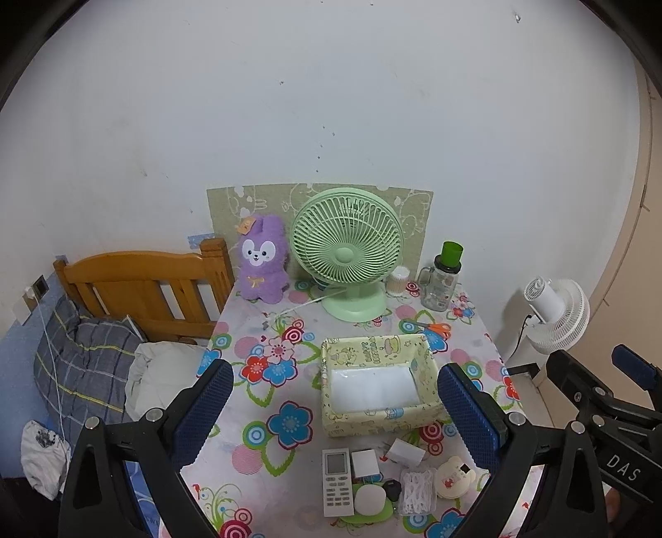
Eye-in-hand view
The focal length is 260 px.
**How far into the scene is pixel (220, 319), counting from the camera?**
I'd estimate 61.4 centimetres.

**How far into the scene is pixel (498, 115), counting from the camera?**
I'd estimate 44.7 centimetres.

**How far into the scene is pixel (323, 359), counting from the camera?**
I'd estimate 41.7 centimetres.

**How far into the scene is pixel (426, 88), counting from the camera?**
I'd estimate 43.0 centimetres.

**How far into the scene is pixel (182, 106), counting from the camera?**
I'd estimate 42.3 centimetres.

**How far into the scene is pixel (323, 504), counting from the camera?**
I'd estimate 29.4 centimetres.

